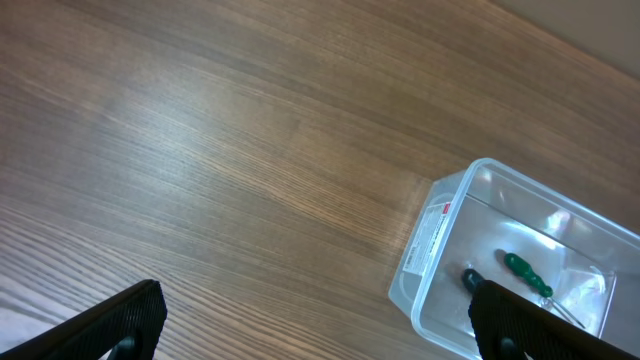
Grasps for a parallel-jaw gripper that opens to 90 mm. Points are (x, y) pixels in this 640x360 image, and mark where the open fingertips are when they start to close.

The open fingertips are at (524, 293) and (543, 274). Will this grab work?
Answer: Yes

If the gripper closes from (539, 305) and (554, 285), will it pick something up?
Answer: No

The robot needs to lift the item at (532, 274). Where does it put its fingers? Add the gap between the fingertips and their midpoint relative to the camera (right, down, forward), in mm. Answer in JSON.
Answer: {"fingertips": [[519, 287], [535, 265]], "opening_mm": 37, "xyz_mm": [265, 122, 414]}

